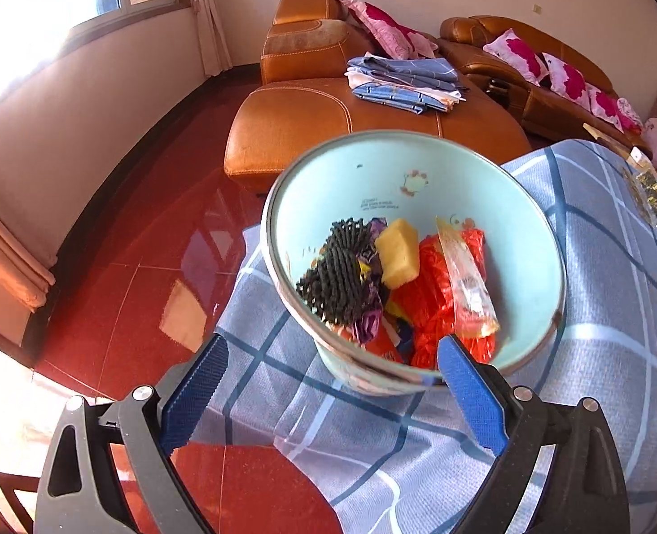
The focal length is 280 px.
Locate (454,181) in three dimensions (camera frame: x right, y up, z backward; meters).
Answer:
(0.124, 0.084, -0.243)

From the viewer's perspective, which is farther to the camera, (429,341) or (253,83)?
(253,83)

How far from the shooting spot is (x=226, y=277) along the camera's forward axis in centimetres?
85.5

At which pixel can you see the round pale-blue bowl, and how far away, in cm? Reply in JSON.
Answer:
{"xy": [466, 191], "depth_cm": 24.2}

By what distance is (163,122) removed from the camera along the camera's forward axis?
142.9cm

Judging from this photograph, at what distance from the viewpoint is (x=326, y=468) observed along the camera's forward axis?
0.315 meters

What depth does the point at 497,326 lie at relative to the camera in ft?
0.522

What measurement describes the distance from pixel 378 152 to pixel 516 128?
2.718 feet

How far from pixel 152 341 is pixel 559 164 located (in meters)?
0.997

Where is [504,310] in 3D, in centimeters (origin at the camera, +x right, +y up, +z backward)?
(14.9, -3.7, -19.8)

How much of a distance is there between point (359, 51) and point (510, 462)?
1238mm

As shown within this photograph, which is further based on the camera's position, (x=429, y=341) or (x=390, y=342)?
(x=390, y=342)

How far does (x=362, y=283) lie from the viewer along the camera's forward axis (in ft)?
0.704

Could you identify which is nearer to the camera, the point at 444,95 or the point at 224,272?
the point at 444,95

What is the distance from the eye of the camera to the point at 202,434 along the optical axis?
32.1cm

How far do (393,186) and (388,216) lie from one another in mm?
39

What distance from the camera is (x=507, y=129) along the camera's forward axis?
2.227 feet

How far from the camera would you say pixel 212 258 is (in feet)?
2.939
